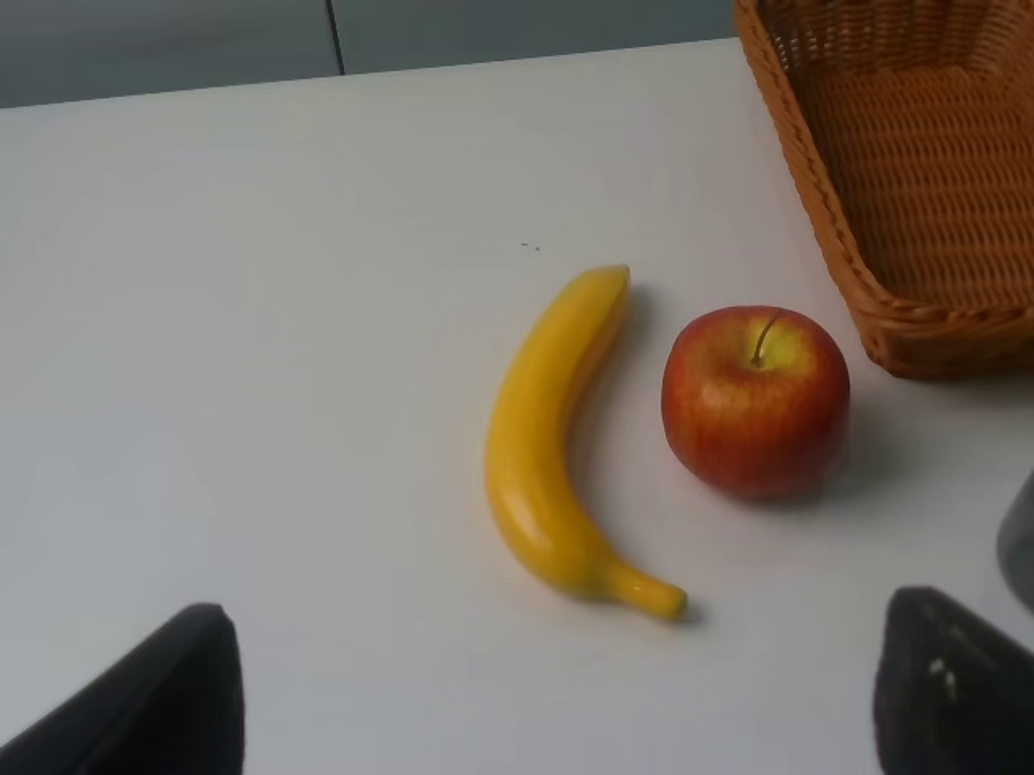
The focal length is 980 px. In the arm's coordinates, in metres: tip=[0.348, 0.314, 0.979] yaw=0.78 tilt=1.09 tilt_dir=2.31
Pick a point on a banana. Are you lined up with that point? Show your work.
Banana: pixel (551, 444)
Spot straight below the gripper: below the image
Error right in the image: about 0.026 m
Error up in the image: about 0.198 m
Image right, in the arm's axes = (cos(yaw), sin(yaw)) = (cos(0.78), sin(0.78)) = (0.711, 0.703)
Image up, in the arm's axes = (-sin(yaw), cos(yaw)) = (-0.703, 0.711)
Move = error right * image right + error up * image up = 0.026 * (0.711, 0.703) + 0.198 * (-0.703, 0.711) = (-0.121, 0.159) m
New position = tip + move = (0.348, 0.314) + (-0.121, 0.159) = (0.227, 0.473) m
Length of the move = sqrt((-0.121)^2 + 0.159^2) = 0.200 m
Lined up (within 0.02 m)? 0.200 >= 0.02, so no
